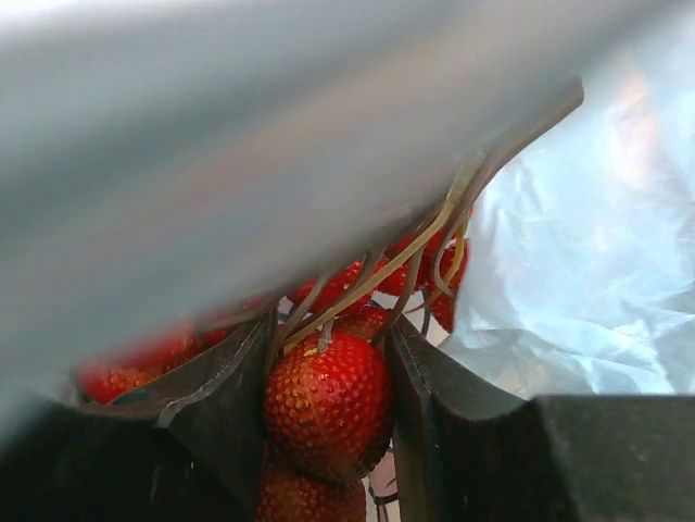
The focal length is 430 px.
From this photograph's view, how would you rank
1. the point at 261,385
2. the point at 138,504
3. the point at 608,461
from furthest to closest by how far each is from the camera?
1. the point at 261,385
2. the point at 138,504
3. the point at 608,461

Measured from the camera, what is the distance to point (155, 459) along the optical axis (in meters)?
0.052

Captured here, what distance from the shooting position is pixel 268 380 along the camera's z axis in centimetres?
11.2

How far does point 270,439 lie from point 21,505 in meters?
0.076

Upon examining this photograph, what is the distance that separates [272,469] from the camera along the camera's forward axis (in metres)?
0.109

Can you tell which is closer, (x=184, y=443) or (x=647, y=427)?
(x=647, y=427)

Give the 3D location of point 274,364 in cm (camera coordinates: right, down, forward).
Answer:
(-2.1, 2.8, 12.0)

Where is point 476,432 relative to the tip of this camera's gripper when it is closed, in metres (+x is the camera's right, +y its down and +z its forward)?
(0.019, -0.002, -0.107)

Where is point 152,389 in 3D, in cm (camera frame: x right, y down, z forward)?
(-3.7, 2.3, 7.9)

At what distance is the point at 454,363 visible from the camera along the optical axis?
0.308 feet

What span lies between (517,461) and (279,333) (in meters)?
0.092

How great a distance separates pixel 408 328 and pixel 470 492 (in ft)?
0.233

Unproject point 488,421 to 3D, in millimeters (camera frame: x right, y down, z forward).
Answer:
(13, 15, 40)

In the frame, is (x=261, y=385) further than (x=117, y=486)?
Yes

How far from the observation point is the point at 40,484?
0.036m

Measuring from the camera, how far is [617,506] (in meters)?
0.028

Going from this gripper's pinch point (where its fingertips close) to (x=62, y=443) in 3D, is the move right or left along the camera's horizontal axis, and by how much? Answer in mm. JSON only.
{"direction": "left", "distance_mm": 20}

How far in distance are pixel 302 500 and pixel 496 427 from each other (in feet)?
0.262

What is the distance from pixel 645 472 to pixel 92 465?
49 millimetres

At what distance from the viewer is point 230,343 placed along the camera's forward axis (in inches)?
4.26

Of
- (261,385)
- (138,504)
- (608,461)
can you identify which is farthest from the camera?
(261,385)

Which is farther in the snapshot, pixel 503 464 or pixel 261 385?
pixel 261 385

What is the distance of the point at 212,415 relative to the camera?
0.072m

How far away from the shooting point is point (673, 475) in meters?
0.029

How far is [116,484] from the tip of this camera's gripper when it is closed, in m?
0.103

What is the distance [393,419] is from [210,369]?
0.142ft
